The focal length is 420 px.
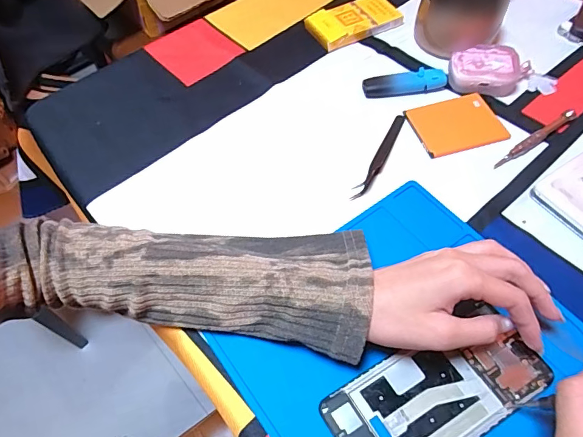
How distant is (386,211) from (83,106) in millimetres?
346

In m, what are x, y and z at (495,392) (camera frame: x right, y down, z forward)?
(0.137, 0.118, 0.290)

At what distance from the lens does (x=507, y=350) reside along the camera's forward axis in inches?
11.98

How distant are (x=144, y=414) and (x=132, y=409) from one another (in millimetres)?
34

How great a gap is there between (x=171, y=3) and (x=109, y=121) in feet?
2.094

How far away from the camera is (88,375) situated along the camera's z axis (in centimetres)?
104.9

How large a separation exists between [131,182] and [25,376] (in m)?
0.939

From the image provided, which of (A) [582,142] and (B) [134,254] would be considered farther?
(A) [582,142]

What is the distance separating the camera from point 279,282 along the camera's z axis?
28.5 centimetres

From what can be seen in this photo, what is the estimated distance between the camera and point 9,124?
0.823 m

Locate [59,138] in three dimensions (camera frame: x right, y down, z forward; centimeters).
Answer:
(-24.9, -8.6, 44.3)

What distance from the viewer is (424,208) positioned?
0.379m

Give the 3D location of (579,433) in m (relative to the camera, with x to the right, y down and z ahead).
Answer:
(0.144, 0.108, 0.217)

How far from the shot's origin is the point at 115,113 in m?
0.454

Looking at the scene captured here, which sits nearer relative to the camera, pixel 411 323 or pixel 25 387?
pixel 411 323

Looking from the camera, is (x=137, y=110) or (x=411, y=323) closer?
(x=411, y=323)

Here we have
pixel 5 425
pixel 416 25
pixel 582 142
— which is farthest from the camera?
pixel 5 425

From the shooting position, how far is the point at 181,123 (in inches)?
17.41

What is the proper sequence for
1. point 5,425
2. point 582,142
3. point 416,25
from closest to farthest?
point 582,142, point 416,25, point 5,425

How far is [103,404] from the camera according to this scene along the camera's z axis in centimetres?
101.1

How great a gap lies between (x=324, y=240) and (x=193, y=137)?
0.182 m

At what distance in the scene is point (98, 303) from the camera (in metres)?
0.308

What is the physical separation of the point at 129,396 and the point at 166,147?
0.832 metres
